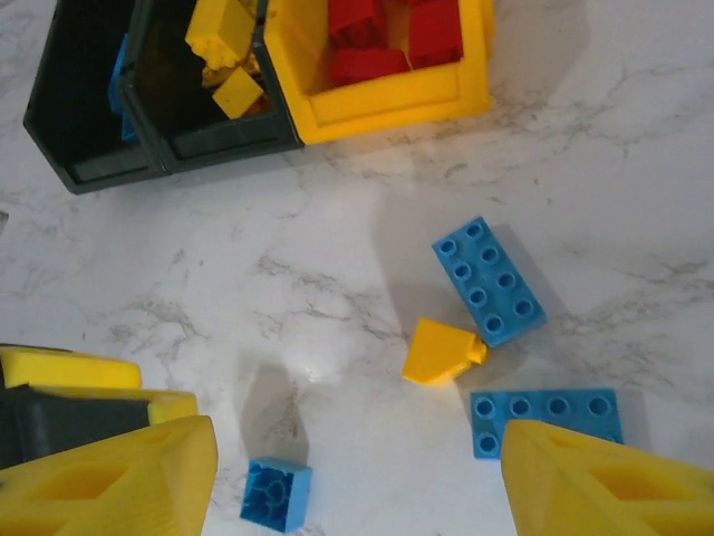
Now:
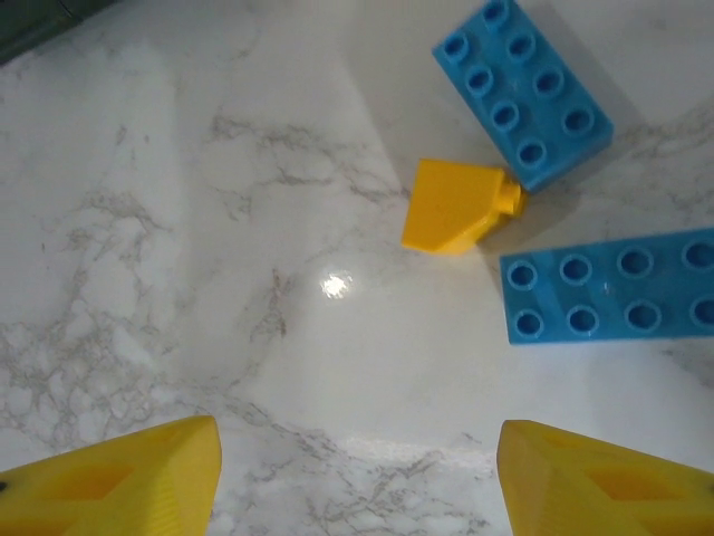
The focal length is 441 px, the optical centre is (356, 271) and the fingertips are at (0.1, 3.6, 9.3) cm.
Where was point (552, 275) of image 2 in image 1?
[505, 409]
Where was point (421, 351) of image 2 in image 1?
[406, 459]
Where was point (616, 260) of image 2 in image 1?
[546, 404]
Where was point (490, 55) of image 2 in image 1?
[470, 256]
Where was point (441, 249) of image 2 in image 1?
[429, 382]
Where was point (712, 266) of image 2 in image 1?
[605, 414]
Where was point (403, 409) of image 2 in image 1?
[388, 508]
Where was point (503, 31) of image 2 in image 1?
[478, 244]
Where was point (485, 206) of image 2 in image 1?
[462, 355]
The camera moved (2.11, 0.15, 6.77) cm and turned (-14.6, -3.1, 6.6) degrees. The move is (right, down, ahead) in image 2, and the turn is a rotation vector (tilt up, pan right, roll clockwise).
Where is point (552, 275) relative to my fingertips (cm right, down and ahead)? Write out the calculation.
Match in image 1: (505, 409)
Lens distortion: small, but the point shifts too little to triangulate reliably
Estimated depth: about 14.2 cm
Right of the camera = (x - centre x) * depth / focal length = (552 - 356) * 14.2 / 441 = 6.3 cm
Down from the camera = (y - centre y) * depth / focal length = (275 - 271) * 14.2 / 441 = 0.1 cm
Offset = (right, down, depth) - fingertips = (6.3, 0.1, 14.2) - (0.1, 3.6, 9.3) = (6.2, -3.5, 4.9) cm
Would closing now pinch that exact spot? no
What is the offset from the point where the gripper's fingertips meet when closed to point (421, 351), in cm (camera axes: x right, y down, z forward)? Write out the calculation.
Match in image 1: (406, 459)
Lens distortion: small, but the point shifts too little to triangulate reliably
Estimated depth: about 18.5 cm
Right of the camera = (x - centre x) * depth / focal length = (421 - 356) * 18.5 / 441 = 2.7 cm
Down from the camera = (y - centre y) * depth / focal length = (351 - 271) * 18.5 / 441 = 3.4 cm
Offset = (right, down, depth) - fingertips = (2.7, 3.4, 18.5) - (0.1, 3.6, 9.3) = (2.6, -0.2, 9.2) cm
Would closing now pinch that exact spot? no
